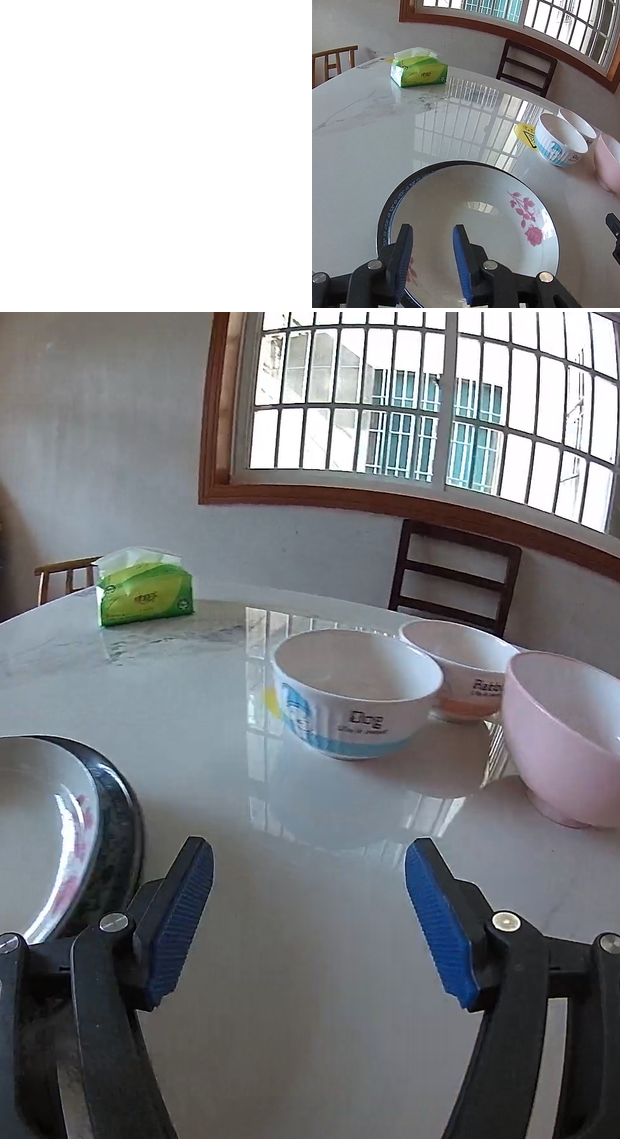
The estimated depth of the white floral plate at (474,237) from the camera is 184 mm.
The distance between the lens and the counter at (338,158) is 231 mm.
From the counter at (338,158) to the white floral plate at (474,237) it is 223 mm.
The camera is separated from the spot at (462,67) by 1143 mm.
Between the spot at (556,101) and the spot at (576,241), the object deeper in the scene is the spot at (556,101).
Between the spot at (533,223) and the spot at (581,90), the more distant from the lens is the spot at (581,90).
